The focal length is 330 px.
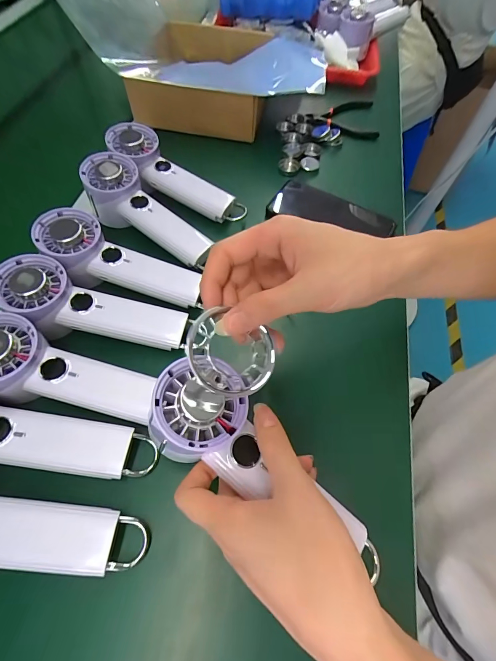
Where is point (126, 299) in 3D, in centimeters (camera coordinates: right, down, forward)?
(-12.2, -3.0, 32.9)

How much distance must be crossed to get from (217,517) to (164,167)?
394 mm

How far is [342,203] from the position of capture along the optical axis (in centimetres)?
43.9

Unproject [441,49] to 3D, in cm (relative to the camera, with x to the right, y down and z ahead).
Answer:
(57.5, -83.5, 98.2)

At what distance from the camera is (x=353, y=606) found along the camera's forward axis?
0.514 ft

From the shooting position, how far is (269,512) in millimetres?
181

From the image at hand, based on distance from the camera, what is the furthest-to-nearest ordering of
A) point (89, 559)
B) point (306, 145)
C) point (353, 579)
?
point (306, 145) > point (89, 559) > point (353, 579)

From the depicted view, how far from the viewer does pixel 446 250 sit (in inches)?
9.59

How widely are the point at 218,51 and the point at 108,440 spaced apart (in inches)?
26.27

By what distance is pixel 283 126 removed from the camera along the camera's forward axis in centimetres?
54.4

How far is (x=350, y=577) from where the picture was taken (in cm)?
16.4

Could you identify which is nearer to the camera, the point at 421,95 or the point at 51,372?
the point at 51,372

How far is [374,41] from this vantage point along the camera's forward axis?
0.682 m

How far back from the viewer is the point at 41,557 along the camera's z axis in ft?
0.741

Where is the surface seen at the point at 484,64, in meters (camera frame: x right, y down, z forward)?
(0.758, -0.853, 1.057)

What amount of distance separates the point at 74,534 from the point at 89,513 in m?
0.015

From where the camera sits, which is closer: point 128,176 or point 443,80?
point 128,176

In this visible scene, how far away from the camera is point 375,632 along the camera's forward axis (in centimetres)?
15.2

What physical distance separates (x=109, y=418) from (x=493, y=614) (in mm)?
316

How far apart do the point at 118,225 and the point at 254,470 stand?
0.337m

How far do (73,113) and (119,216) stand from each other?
2.484 ft

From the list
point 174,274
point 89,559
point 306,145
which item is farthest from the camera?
point 306,145

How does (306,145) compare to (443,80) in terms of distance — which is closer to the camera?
(306,145)
